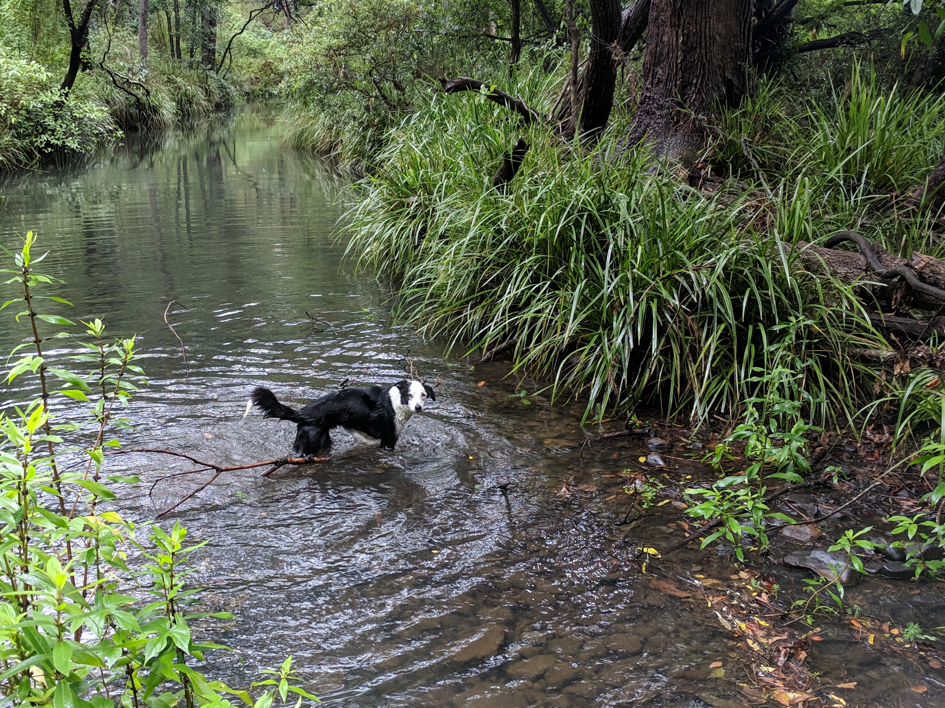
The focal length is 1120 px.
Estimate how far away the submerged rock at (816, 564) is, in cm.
434.5
